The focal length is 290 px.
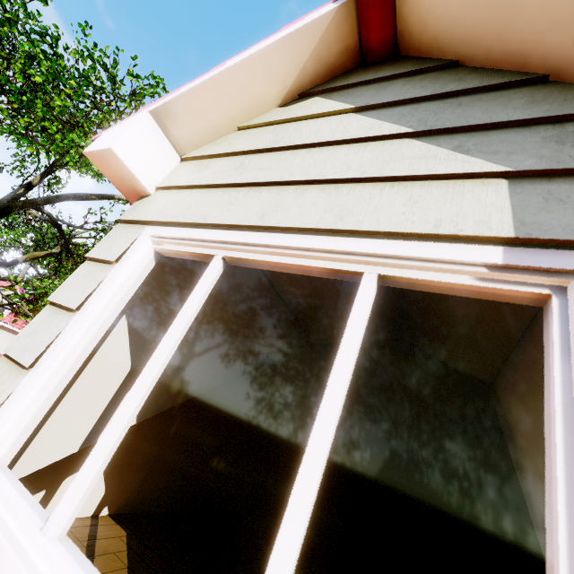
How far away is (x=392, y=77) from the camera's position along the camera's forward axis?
54.0 inches

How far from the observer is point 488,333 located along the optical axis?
2215 mm

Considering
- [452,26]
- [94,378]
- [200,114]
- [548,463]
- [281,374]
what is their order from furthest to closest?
[281,374] → [200,114] → [94,378] → [452,26] → [548,463]

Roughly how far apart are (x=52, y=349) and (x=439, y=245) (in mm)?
1376

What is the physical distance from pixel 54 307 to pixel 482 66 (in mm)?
2055

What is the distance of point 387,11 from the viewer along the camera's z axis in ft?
4.49

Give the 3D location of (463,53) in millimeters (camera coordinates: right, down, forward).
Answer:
(735, -975, 1197)

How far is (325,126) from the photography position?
1317 mm

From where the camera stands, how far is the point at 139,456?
7.37 ft

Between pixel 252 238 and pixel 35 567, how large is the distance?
40.1 inches

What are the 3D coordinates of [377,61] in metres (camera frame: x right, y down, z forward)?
(0.48, -1.20, 1.53)

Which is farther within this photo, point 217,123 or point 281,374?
point 281,374

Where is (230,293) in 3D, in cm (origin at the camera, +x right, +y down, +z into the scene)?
(-43, 5, 221)

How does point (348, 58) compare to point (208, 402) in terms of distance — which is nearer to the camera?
point (348, 58)

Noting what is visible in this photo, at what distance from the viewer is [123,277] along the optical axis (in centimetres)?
123

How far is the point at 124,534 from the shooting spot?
1942mm

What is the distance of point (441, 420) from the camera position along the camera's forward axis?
4832 mm

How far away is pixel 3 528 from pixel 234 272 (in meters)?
1.68

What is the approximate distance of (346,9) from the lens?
4.60 ft

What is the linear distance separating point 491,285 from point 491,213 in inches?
8.3

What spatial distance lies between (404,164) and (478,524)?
695 cm

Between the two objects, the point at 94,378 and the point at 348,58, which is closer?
the point at 94,378

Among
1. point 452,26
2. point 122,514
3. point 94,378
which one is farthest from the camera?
point 122,514
